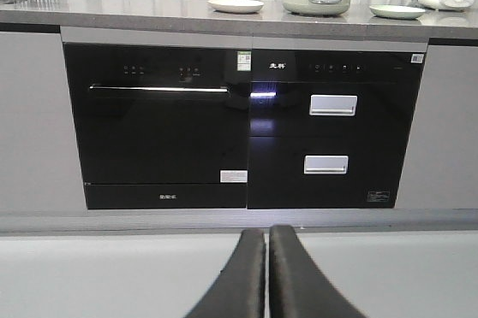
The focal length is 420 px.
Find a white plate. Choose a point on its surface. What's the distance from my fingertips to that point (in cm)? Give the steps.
Where the fingertips would meet: pixel (265, 254), depth: about 12.0 cm
White plate: pixel (235, 8), depth: about 141.3 cm
Ahead = object depth - fingertip depth = 141.3 - 12.0 = 129.3 cm
Right of the fingertips: about -9.7 cm
Down from the fingertips: about -50.0 cm
Straight-line distance = sqrt(ahead^2 + right^2 + down^2) = sqrt(129.3^2 + (-9.7)^2 + (-50.0)^2) = 139.0 cm
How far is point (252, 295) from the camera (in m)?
0.081
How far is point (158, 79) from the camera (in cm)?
138.4
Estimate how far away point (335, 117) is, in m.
1.498
